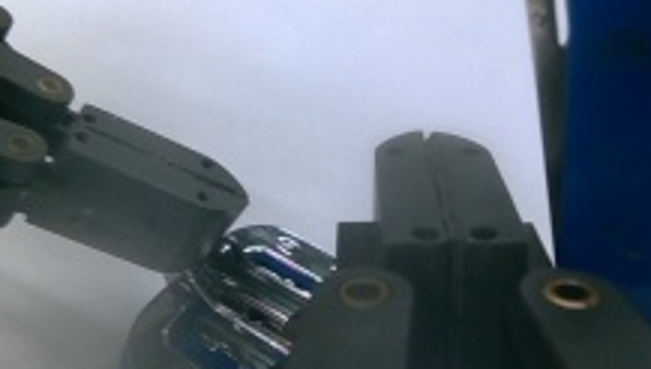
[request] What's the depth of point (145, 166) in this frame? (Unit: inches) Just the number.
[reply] 5.3
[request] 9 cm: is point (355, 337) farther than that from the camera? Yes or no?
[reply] No
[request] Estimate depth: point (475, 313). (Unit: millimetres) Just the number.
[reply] 76
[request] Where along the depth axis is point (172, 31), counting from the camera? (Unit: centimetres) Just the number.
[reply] 28.3
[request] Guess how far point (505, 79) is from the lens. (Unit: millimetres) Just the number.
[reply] 251
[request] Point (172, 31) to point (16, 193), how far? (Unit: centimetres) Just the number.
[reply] 17.4
